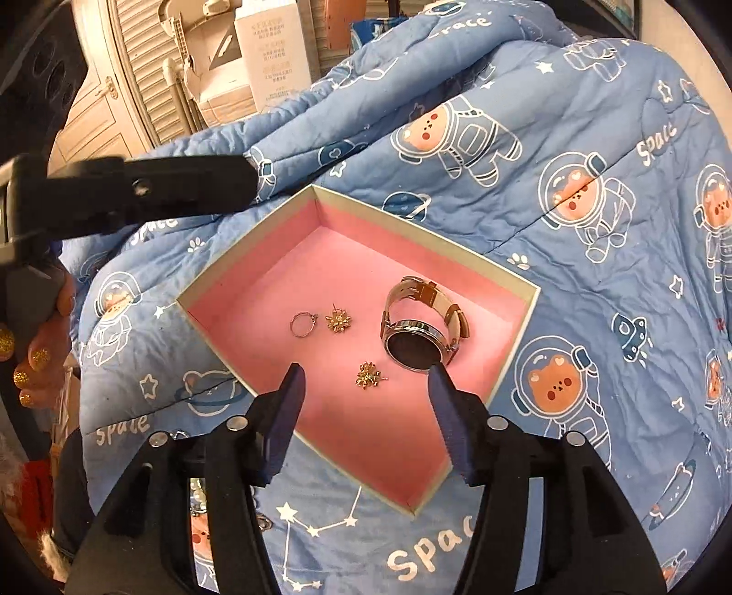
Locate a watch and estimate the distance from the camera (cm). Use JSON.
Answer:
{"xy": [423, 327], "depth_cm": 15.4}

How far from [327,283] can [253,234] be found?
71mm

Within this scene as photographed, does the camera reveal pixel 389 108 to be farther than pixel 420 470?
Yes

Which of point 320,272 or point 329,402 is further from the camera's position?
point 320,272

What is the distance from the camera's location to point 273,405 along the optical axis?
86 millimetres

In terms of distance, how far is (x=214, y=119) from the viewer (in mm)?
825

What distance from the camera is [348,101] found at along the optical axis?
0.22 metres

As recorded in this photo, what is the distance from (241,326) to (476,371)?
0.18m

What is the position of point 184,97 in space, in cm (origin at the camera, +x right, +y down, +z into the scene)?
(-74.3, -81.5, 76.0)

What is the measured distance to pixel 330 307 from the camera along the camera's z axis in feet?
0.69

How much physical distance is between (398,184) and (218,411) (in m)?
0.24

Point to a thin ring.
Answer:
(302, 324)

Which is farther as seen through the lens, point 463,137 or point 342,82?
point 342,82

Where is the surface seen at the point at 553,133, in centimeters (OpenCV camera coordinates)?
(15.5, -13.3, 16.4)

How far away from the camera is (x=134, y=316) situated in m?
0.20

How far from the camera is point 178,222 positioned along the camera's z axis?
0.25 m

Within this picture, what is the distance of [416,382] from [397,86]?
0.26m

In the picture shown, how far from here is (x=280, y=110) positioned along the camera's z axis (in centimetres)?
26.9

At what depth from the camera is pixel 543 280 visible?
0.21 m

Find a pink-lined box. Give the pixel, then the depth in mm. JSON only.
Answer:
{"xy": [423, 234], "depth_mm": 187}
